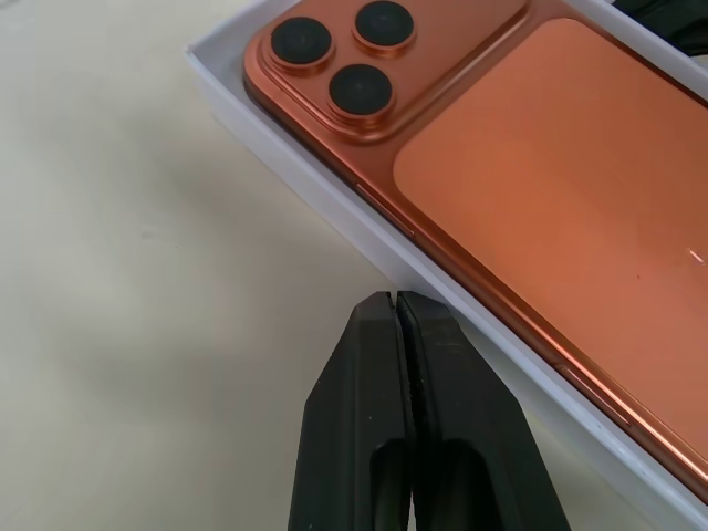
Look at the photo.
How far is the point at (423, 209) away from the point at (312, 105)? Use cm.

About 3.2cm, straight-line.

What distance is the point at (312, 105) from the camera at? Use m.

Depth: 0.092m.

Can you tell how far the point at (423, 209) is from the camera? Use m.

0.087m or so.

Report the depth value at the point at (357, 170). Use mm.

I'd say 89mm.

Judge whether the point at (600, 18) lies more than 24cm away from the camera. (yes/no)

no

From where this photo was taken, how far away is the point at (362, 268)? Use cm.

It's 10.7cm away.

